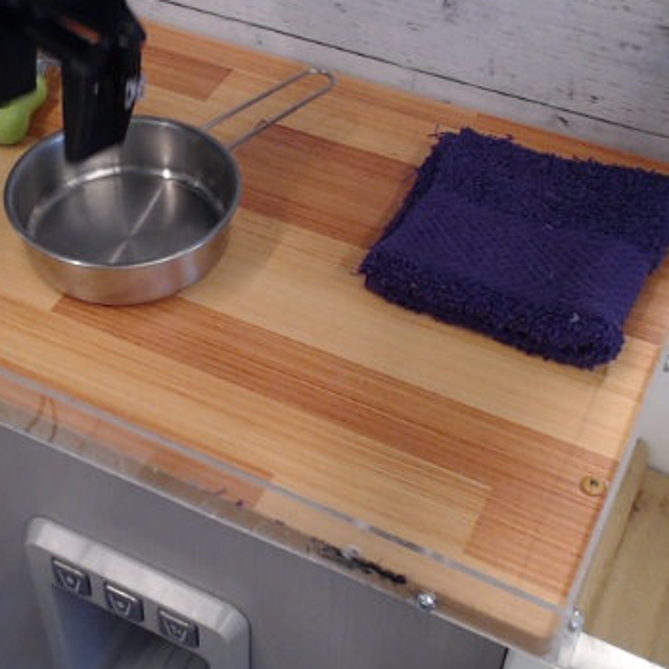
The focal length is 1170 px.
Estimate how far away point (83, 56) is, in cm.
42.9
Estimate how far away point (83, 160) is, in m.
0.456
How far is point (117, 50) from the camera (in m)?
0.426
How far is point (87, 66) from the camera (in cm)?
42.5
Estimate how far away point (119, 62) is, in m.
0.426
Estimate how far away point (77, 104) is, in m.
0.437
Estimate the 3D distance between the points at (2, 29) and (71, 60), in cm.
6.0
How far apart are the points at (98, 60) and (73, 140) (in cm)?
3.8
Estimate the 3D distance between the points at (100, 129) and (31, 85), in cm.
6.0
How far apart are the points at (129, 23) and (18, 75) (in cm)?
9.0
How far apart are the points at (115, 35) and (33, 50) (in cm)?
8.8
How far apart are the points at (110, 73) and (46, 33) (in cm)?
3.7
